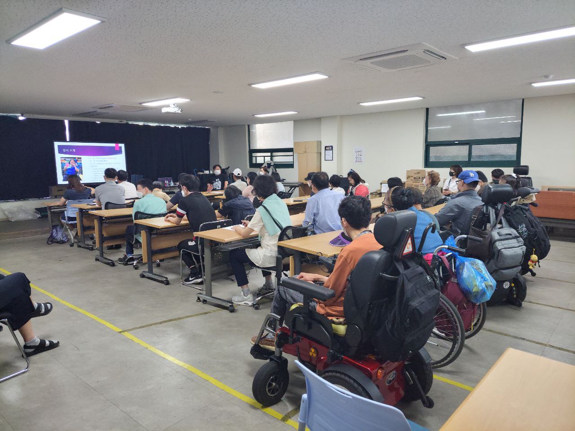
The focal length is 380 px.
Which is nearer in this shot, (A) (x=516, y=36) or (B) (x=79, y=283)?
(A) (x=516, y=36)

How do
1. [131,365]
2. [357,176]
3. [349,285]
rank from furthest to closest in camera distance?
[357,176] > [131,365] > [349,285]

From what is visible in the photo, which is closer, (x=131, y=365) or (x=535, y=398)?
(x=535, y=398)

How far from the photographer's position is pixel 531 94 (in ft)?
22.8

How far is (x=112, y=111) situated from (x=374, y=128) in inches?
246

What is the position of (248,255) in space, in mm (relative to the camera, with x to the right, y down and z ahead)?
(-388, 392, 3779)

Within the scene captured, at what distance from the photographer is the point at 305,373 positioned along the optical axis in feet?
3.88

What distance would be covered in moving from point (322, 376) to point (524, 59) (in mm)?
4326

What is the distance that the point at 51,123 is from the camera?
9.98m

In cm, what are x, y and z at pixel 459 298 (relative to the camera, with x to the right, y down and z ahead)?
(122, 59, 272)

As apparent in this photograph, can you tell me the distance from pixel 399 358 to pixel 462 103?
765 centimetres

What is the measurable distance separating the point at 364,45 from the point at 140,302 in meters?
3.46

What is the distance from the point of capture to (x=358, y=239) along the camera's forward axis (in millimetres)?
2068

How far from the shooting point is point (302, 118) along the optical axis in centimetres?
1048

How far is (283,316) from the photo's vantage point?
2350 millimetres

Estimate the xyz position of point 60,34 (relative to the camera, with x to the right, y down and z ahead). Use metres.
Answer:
(-1.91, -1.53, 3.22)

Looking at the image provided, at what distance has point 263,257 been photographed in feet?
12.2

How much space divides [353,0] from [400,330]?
218cm

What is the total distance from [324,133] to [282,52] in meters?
6.55

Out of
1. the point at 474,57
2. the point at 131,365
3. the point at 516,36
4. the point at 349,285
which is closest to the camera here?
the point at 349,285

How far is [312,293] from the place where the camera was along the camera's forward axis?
1.96m

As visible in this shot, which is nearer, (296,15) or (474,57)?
(296,15)

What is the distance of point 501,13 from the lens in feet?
9.48
